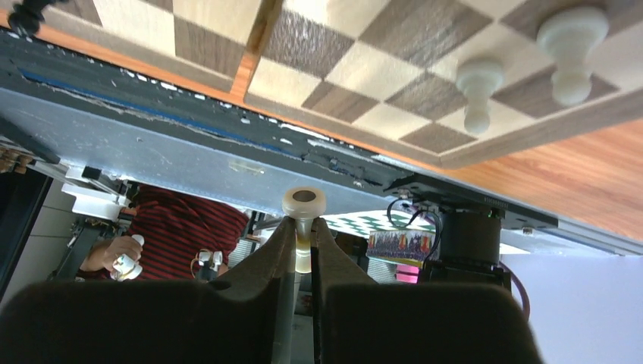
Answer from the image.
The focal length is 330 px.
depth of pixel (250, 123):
28.0 centimetres.
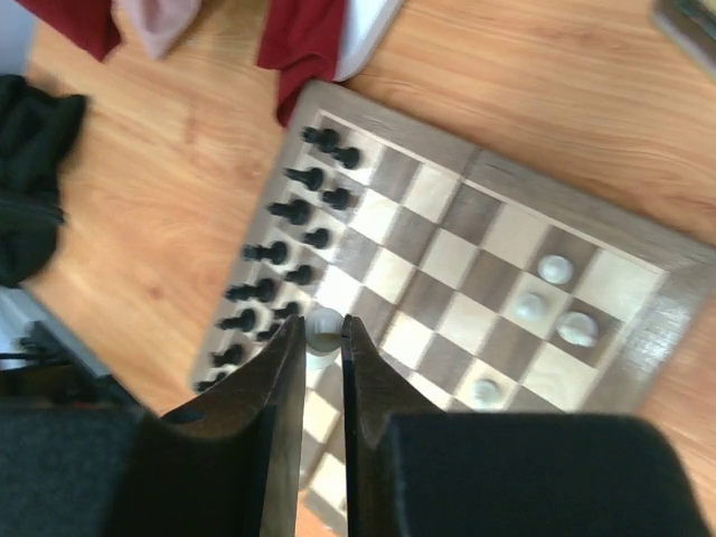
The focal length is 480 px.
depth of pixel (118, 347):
51.8 centimetres.
